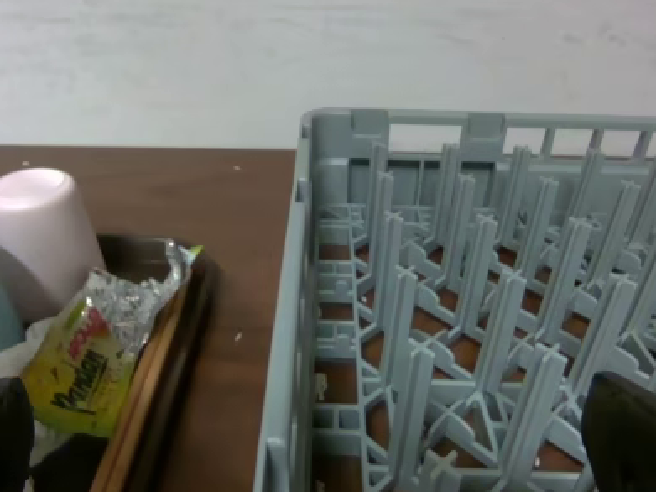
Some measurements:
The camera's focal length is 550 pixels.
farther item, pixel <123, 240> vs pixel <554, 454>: Pixel <123, 240>
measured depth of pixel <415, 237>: 449 millimetres
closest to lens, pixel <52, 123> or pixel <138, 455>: Pixel <138, 455>
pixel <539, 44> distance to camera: 553 millimetres
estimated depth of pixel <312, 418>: 276 millimetres
